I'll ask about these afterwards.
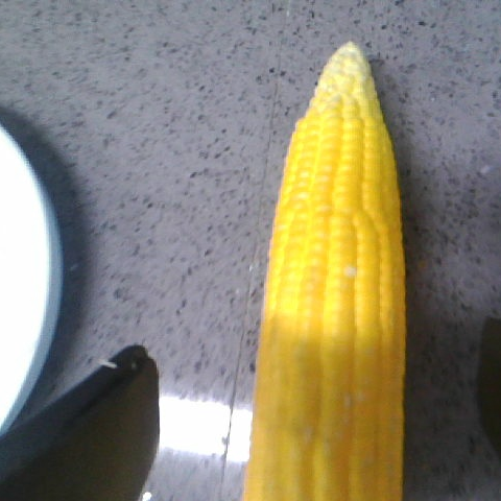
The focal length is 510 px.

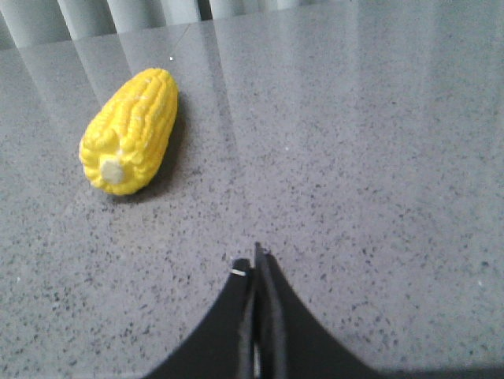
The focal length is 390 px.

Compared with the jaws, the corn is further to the left in the image.
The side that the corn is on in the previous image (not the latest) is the right.
